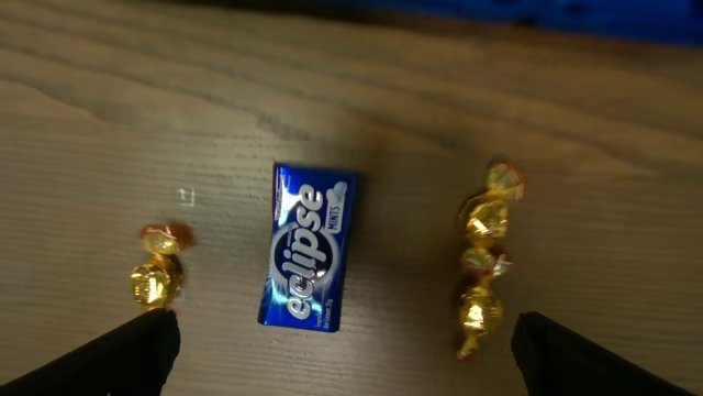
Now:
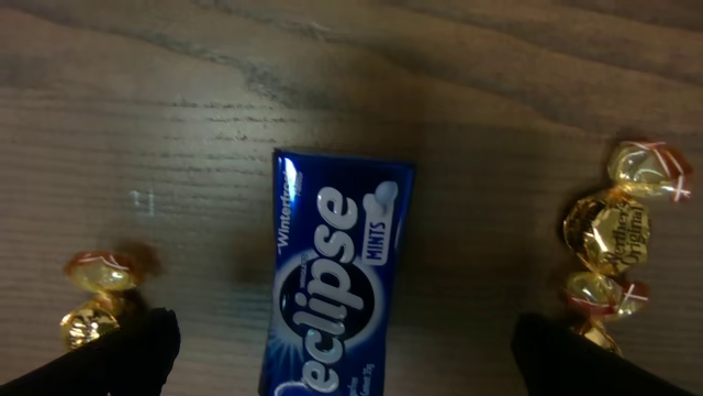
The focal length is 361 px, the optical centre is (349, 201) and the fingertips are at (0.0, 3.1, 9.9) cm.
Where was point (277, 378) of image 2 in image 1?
[270, 309]
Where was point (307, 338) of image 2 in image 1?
[290, 280]
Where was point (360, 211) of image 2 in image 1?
[324, 199]
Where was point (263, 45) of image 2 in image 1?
[269, 100]
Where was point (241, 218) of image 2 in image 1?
[250, 208]
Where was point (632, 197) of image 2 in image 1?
[497, 197]
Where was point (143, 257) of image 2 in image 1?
[184, 233]
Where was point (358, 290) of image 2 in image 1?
[323, 249]
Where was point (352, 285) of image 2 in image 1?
[319, 245]
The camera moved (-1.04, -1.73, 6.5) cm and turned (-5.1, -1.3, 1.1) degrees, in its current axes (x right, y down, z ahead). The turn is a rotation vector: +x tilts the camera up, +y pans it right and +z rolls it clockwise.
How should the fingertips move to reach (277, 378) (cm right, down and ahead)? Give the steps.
Match in image 1: (270, 309)
Lens distortion: small
With the camera's turn undone = (270, 309) rotated by (5.1, 1.3, -1.1) degrees = (282, 276)
Parallax in y = 276 - 378 = -102 px
Pixels from centre = 276 - 201 = 75 px
Depth = (focal length * move down - pixels from centre * move ahead) / parallax = (361 * (-1.73) - 75 * 6.5) / (-102) = (-624.53 - 487.5) / (-102) = -1112.03 / (-102) = 10.9 cm
Right of the camera = (x - centre x) * depth / focal length = (277 - 349) * 10.9 / 361 = -2.2 cm
Down from the camera = (y - centre y) * depth / focal length = (378 - 201) * 10.9 / 361 = 5.3 cm
From the fingertips = (right, down, depth) - fingertips = (-2.2, 5.3, 10.9) - (0.0, 3.1, 9.9) = (-2.2, 2.2, 1.0) cm
If I closed now, would that point be between the fingertips? no
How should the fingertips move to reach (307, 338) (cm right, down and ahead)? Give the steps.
Match in image 1: (290, 280)
Lens distortion: small
With the camera's turn undone = (290, 280) rotated by (5.1, 1.3, -1.1) degrees = (300, 248)
Parallax in y = 248 - 338 = -90 px
Pixels from centre = 248 - 201 = 47 px
Depth = (focal length * move down - pixels from centre * move ahead) / parallax = (361 * (-1.73) - 47 * 6.5) / (-90) = (-624.53 - 305.5) / (-90) = -930.03 / (-90) = 10.3 cm
Right of the camera = (x - centre x) * depth / focal length = (307 - 349) * 10.3 / 361 = -1.2 cm
Down from the camera = (y - centre y) * depth / focal length = (338 - 201) * 10.3 / 361 = 3.9 cm
From the fingertips = (right, down, depth) - fingertips = (-1.2, 3.9, 10.3) - (0.0, 3.1, 9.9) = (-1.2, 0.8, 0.4) cm
If I closed now, would that point be between the fingertips? yes
